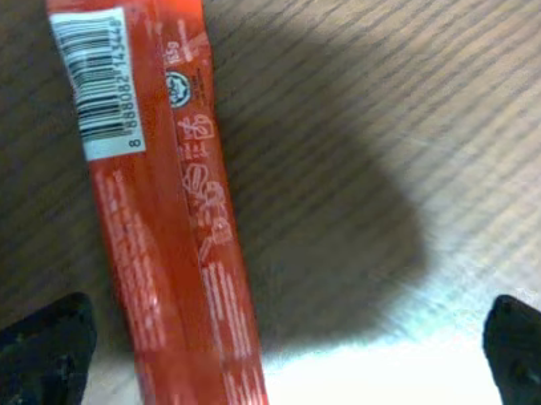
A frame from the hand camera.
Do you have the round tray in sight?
no
